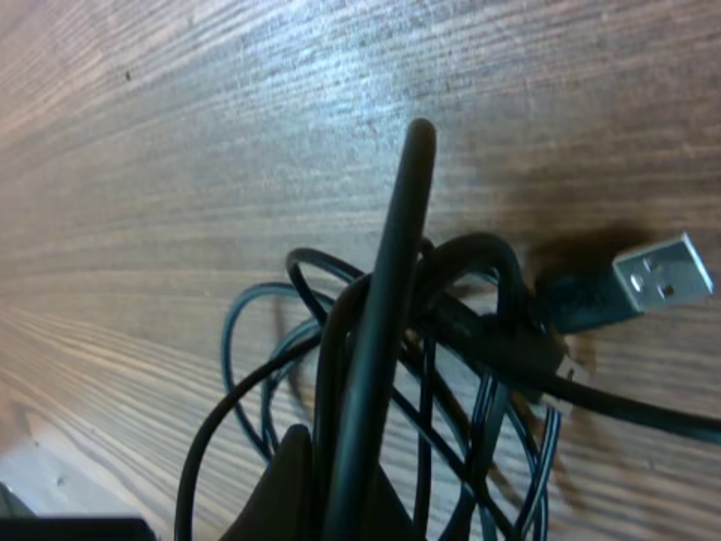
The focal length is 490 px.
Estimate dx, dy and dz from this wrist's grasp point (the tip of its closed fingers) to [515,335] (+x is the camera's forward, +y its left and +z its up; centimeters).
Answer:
(1.7, -4.1, 2.0)

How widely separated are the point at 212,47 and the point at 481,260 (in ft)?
0.398

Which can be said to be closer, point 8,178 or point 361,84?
point 361,84

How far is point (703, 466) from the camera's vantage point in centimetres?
11.3

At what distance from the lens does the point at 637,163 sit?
103 mm

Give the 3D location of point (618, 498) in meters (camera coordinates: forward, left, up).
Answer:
(0.126, -0.065, -0.057)

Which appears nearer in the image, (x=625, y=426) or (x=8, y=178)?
(x=625, y=426)

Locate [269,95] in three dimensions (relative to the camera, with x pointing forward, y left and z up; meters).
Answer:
(0.154, 0.029, 0.056)

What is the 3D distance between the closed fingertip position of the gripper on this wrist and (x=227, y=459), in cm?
16.8

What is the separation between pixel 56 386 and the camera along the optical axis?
370 mm

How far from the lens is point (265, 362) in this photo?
196 millimetres

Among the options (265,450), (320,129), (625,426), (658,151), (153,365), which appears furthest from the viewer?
(153,365)

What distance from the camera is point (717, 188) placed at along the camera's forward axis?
96mm

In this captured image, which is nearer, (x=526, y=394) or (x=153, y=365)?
(x=526, y=394)

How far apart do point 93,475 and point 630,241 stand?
42.2cm

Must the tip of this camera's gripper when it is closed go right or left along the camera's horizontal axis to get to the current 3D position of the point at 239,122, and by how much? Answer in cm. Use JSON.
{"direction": "left", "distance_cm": 3.5}

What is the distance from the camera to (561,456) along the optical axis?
5.20 inches

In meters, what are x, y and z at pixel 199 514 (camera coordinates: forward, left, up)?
(0.278, 0.095, -0.143)

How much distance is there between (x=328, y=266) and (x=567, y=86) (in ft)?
0.272

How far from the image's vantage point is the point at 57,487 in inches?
18.14

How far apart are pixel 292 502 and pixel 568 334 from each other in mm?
78

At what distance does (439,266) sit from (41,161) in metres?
0.269

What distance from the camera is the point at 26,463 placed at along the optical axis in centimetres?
51.7

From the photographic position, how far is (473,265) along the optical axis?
0.331 ft

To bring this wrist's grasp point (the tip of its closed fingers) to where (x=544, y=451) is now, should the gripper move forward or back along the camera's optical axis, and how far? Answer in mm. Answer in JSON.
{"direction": "forward", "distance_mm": 33}

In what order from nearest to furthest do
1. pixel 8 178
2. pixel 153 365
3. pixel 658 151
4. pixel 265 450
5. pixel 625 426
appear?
1. pixel 658 151
2. pixel 625 426
3. pixel 265 450
4. pixel 153 365
5. pixel 8 178

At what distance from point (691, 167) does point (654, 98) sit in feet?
0.050
